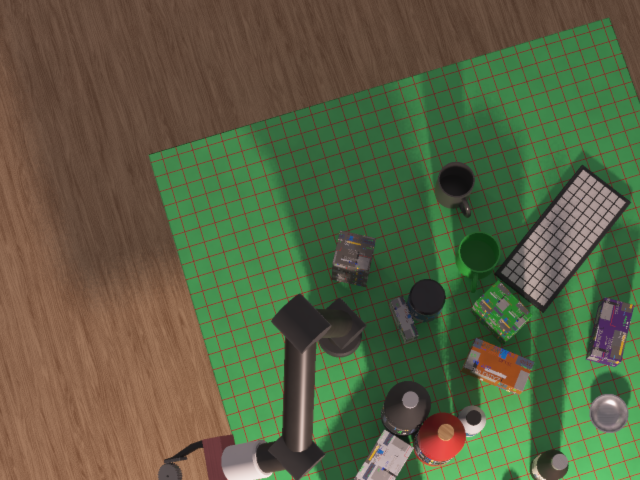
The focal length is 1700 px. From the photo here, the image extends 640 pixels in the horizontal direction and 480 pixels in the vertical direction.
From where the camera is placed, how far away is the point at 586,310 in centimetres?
354.2

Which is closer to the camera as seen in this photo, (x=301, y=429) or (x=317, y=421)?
(x=301, y=429)

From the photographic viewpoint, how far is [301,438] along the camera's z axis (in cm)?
297.9

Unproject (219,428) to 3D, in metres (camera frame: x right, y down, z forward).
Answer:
(-0.247, 0.463, 4.189)

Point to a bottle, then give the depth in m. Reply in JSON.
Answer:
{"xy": [405, 408], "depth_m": 3.216}

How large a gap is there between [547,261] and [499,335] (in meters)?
0.197

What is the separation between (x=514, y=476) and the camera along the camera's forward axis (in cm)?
347.4

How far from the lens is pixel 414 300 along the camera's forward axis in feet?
11.263

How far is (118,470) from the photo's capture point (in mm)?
4168

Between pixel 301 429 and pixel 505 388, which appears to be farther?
pixel 505 388

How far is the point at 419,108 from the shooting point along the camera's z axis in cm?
362.6

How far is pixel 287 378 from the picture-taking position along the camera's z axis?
9.586 feet

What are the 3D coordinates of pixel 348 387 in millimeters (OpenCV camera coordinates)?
(59, 304, 3508)

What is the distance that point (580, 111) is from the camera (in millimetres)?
3626

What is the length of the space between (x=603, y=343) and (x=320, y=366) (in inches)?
22.80

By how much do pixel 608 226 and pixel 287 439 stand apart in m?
0.954

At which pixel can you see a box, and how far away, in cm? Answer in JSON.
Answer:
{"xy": [497, 366], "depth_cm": 344.2}

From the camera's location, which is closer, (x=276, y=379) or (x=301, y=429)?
(x=301, y=429)

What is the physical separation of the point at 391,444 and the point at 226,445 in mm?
446
